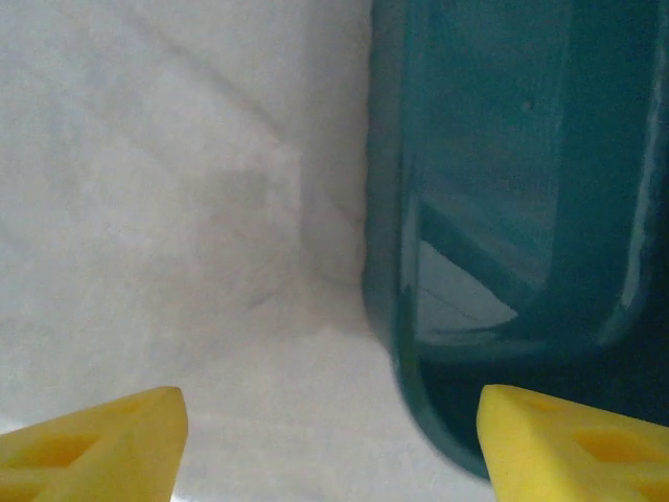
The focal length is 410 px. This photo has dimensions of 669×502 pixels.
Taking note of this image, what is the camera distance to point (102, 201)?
0.14 meters

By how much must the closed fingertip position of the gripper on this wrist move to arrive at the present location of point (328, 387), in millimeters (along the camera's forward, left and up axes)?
(75, 1, -20)

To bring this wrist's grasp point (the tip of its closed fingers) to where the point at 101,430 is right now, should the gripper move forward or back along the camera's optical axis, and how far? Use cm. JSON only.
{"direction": "back", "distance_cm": 2.3}

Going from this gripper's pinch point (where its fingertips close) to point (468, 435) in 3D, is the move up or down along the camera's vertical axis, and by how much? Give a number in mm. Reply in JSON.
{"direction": "down", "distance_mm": 17}

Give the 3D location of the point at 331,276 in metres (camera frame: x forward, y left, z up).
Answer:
(0.162, -0.001, -0.010)

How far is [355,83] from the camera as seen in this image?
155 millimetres

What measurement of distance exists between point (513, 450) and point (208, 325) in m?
0.11

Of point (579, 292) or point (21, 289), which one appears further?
point (579, 292)

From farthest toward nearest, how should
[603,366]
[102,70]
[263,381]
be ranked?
1. [603,366]
2. [263,381]
3. [102,70]

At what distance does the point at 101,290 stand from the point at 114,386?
3.6cm

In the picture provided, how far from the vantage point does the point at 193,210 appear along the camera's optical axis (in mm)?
147

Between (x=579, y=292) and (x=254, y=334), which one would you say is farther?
(x=579, y=292)

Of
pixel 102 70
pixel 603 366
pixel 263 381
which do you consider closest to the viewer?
pixel 102 70

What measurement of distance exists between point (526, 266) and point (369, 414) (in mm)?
94

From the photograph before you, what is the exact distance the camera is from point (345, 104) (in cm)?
15.5

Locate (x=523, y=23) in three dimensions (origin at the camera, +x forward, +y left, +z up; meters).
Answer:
(0.165, -0.079, 0.093)

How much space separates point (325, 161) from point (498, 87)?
0.08 metres

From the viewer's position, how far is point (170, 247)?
0.15 metres

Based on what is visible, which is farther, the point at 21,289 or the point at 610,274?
the point at 610,274

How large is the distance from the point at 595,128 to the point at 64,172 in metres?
0.21

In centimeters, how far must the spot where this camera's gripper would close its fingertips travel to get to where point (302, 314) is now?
7.0

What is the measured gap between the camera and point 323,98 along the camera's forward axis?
15.3cm

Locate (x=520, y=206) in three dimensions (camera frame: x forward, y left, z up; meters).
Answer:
(0.174, -0.082, 0.020)

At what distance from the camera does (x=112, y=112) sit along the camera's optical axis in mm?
137

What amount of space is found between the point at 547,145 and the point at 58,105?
18.6 cm

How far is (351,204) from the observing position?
0.16m

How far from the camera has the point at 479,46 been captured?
162 millimetres
